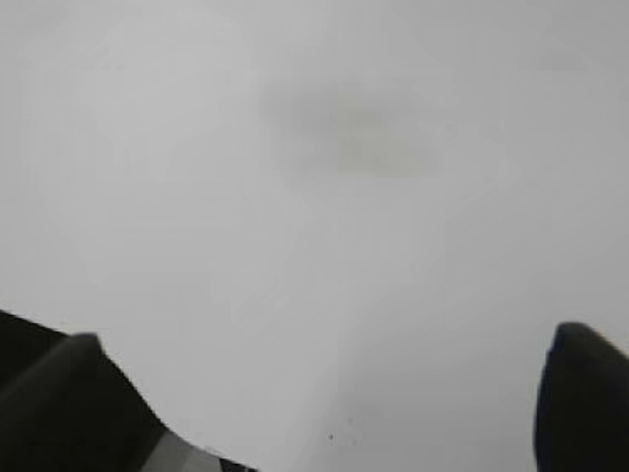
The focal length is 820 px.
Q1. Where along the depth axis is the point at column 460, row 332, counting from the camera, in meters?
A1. Roughly 0.305 meters

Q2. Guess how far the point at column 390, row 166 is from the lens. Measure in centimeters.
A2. Roughly 30.1 centimeters

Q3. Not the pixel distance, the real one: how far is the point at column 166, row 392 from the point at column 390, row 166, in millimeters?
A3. Roughly 120 millimeters

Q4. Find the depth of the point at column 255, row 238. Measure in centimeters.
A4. Roughly 30.6 centimeters

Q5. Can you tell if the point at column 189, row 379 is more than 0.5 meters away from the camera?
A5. No

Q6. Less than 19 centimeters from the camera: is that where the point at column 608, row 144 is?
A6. No

